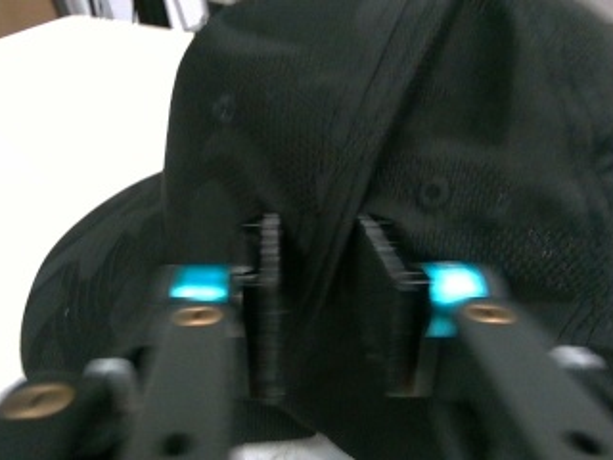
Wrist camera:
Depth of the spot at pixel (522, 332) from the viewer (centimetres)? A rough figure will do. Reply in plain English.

The spot at pixel (522, 332) lies at roughly 7 centimetres from the camera.

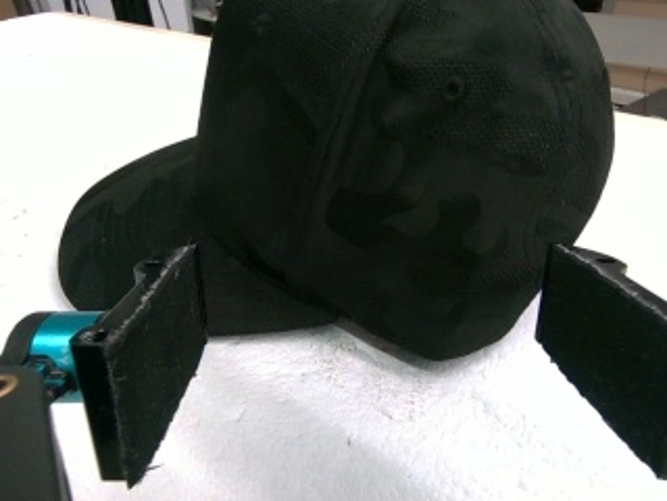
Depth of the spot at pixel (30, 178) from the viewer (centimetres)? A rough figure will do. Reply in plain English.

The spot at pixel (30, 178) lies at roughly 26 centimetres from the camera.

